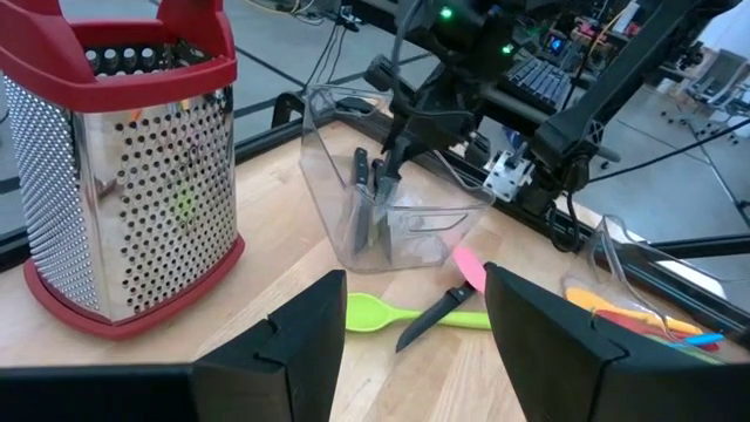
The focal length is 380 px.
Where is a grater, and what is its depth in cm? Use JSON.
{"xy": [123, 144], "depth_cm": 20.9}
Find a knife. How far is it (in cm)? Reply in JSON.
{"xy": [457, 294], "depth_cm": 41.4}
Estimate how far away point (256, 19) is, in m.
3.718
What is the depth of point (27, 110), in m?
0.197
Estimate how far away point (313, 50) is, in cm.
350.9
